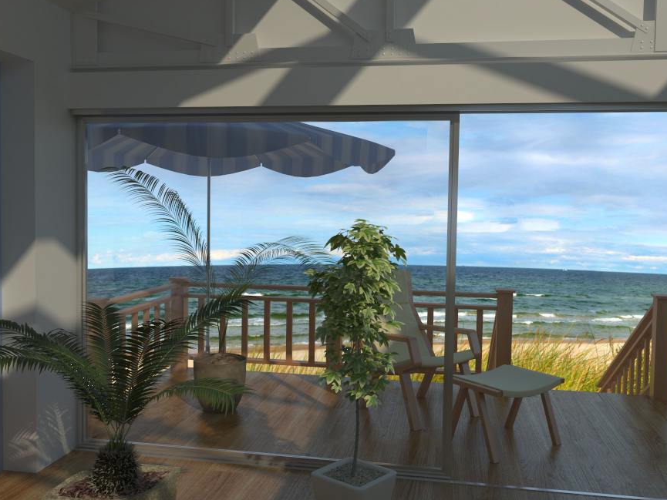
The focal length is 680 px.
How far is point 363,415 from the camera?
3795mm

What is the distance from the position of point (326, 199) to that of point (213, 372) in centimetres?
119

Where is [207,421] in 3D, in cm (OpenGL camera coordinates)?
(-73, -99, -396)

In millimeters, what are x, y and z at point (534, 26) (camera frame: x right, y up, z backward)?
(1031, 1145, -3495)

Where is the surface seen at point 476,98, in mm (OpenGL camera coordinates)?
(729, 772, -3470)

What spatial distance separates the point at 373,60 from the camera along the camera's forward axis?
141 inches

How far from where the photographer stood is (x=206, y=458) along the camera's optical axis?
3951mm

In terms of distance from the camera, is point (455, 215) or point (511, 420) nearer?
point (455, 215)

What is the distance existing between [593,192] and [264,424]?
23.9 ft

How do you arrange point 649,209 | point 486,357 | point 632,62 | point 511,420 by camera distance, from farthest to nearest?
point 486,357
point 649,209
point 511,420
point 632,62

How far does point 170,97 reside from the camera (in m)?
3.76

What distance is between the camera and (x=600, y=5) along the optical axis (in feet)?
11.1

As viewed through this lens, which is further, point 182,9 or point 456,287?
point 456,287

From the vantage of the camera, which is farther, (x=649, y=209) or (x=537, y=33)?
(x=649, y=209)

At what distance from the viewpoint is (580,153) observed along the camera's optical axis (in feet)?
31.8

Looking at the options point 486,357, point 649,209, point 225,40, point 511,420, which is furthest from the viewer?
point 486,357

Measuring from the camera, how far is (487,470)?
3.86 m

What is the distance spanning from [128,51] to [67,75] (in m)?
0.37

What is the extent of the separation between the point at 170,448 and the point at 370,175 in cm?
197

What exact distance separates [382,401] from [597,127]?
7.26 meters

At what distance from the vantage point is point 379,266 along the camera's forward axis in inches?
124

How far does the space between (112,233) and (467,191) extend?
6.86m

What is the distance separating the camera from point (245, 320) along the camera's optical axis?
3.89 metres
